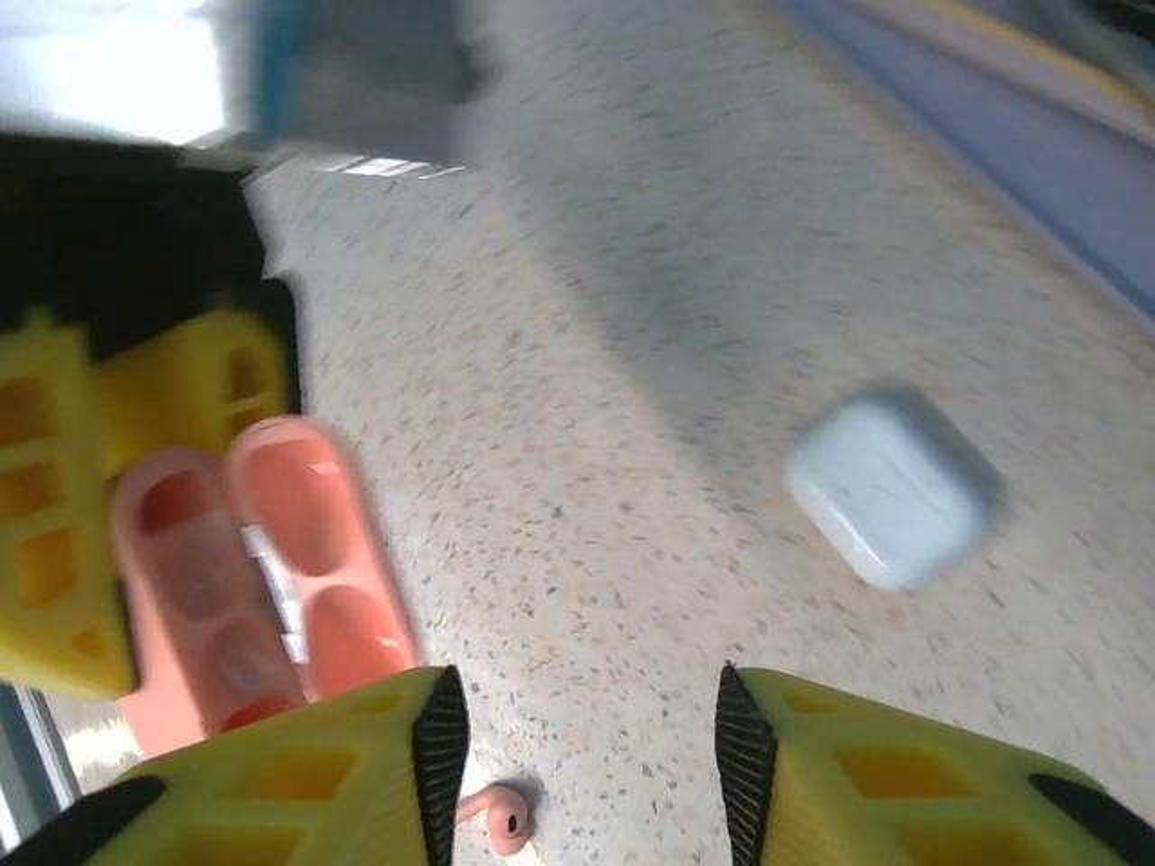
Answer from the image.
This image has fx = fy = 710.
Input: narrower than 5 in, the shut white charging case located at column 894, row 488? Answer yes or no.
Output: Yes
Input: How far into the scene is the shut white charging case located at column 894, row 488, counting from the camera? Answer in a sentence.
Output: The distance from the camera to the shut white charging case located at column 894, row 488 is 21.9 cm.
